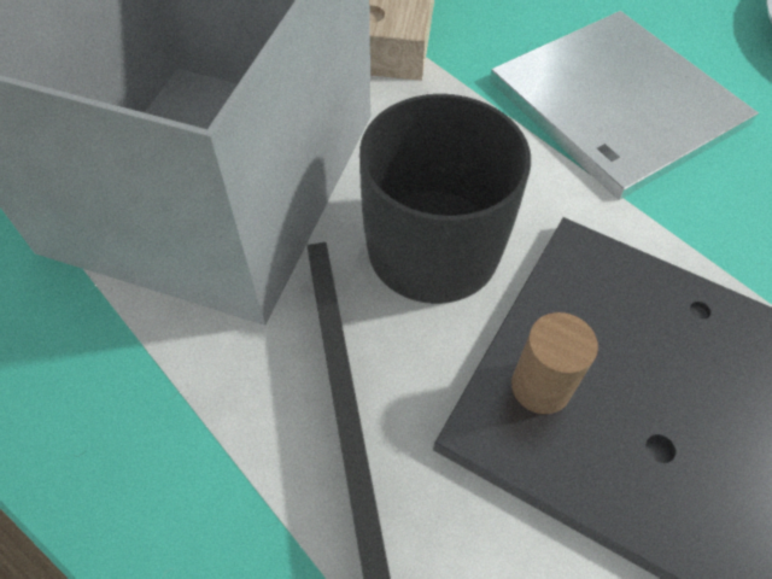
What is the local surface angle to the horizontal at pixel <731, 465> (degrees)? 0
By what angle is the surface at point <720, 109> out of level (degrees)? 0
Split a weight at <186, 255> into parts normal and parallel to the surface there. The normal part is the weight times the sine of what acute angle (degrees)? 0
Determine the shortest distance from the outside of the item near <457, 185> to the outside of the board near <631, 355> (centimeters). 1.4
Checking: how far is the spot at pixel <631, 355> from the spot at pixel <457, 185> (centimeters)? 10.6
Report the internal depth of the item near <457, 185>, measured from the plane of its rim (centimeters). 5.5
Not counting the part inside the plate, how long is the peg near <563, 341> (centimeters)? 3.6
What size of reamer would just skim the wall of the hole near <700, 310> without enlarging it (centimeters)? 0.9
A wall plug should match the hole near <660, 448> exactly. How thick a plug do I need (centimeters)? 1.1
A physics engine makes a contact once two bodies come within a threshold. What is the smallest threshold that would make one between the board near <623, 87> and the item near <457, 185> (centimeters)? 5.9
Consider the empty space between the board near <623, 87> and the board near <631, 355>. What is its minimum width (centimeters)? 3.0
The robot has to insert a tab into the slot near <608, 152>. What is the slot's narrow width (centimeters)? 0.6
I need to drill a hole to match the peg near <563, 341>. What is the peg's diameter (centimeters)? 2.3
